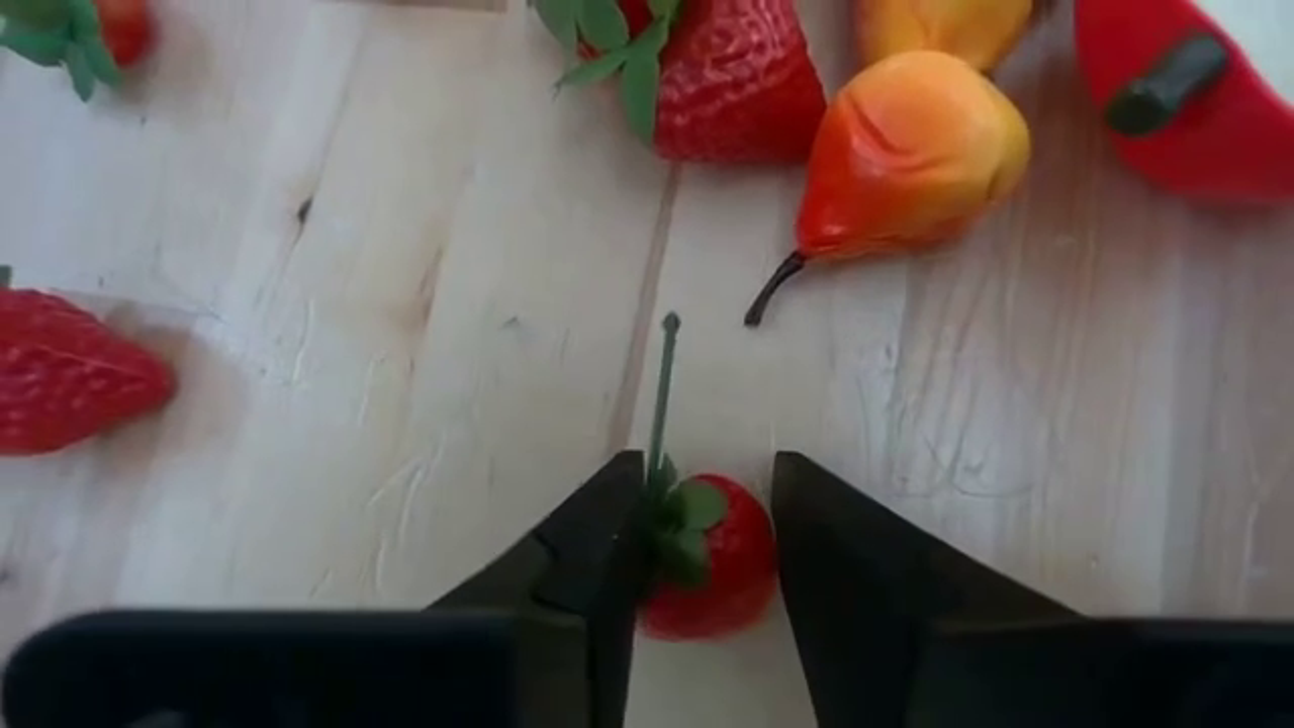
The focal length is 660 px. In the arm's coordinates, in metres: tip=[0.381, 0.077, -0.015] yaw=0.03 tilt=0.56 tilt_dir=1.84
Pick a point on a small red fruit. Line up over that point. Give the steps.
Small red fruit: at (706, 573)
Where the gripper would land: (712, 479)
Offset right in the image ~ 0.000 m
Offset up in the image ~ -0.014 m
Image right, in the arm's axes = (cos(yaw), sin(yaw)) = (cos(0.03), sin(0.03)) = (1.000, 0.030)
Image up, in the arm's axes = (-sin(yaw), cos(yaw)) = (-0.030, 1.000)
Move = offset right * image right + offset up * image up = 0.000 * (1.000, 0.030) + (-0.014) * (-0.030, 1.000) = (0.000, -0.014) m
Target = tip + move = (0.381, 0.077) + (0.000, -0.014) = (0.381, 0.063) m
Length of the move = sqrt(0.000**2 + (-0.014)**2) = 0.014 m
Lined up already (within 0.02 m)? 0.014 < 0.02, so yes
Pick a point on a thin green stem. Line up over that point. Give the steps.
Thin green stem: at (662, 395)
Where the gripper would land: (712, 479)
Offset right in the image ~ -0.010 m
Offset up in the image ~ 0.015 m
Image right, in the arm's axes = (cos(yaw), sin(yaw)) = (cos(0.03), sin(0.03)) = (1.000, 0.030)
Image up, in the arm's axes = (-sin(yaw), cos(yaw)) = (-0.030, 1.000)
Move = offset right * image right + offset up * image up = -0.010 * (1.000, 0.030) + 0.015 * (-0.030, 1.000) = (-0.010, 0.015) m
Target = tip + move = (0.381, 0.077) + (-0.010, 0.015) = (0.371, 0.092) m
Length of the move = sqrt((-0.010)**2 + 0.015**2) = 0.018 m
Lined up already (within 0.02 m)? 0.018 < 0.02, so yes
